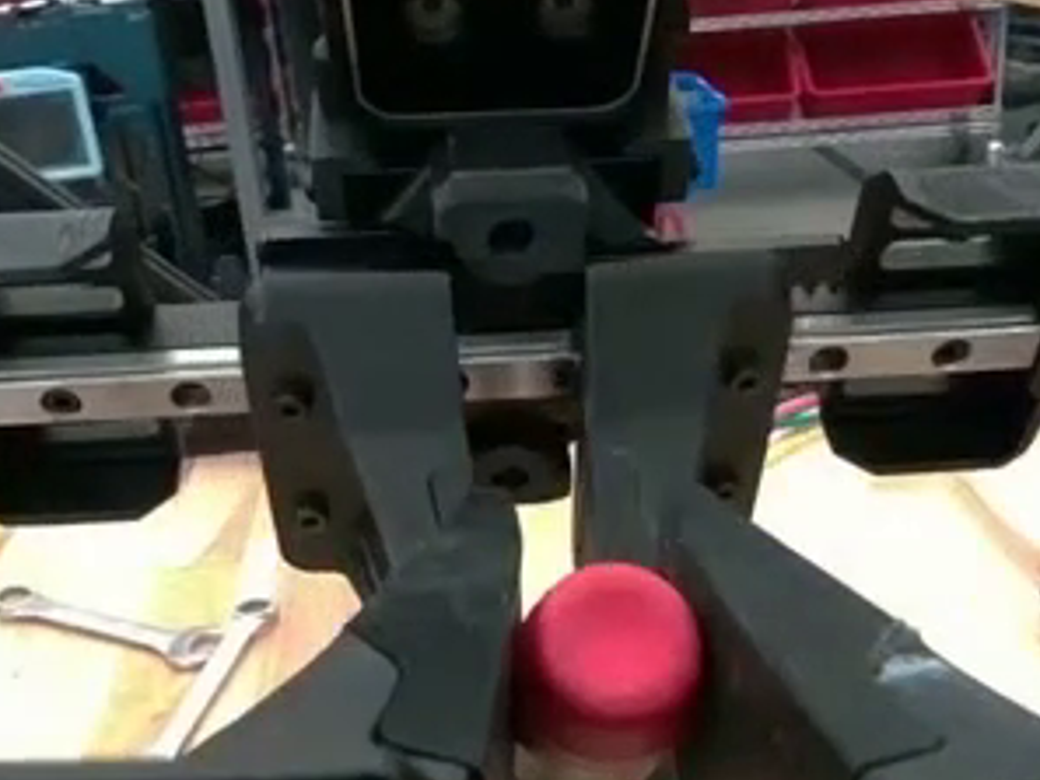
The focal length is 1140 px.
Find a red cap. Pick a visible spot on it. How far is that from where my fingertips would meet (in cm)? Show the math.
Where the fingertips would meet: at (587, 527), depth ≈ 10.9 cm
Red cap: at (607, 631), depth ≈ 8.4 cm
Forward = object depth − fingertip depth = 8.4 − 10.9 = -2.5 cm
Right of the fingertips ≈ -0.1 cm
Down from the fingertips ≈ 0.3 cm
Straight-line distance = √(forward² + right² + down²) = √((-2.5)² + (-0.1)² + 0.3²) = 2.5 cm
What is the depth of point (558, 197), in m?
0.17
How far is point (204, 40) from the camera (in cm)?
255.4
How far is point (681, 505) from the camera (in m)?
0.10
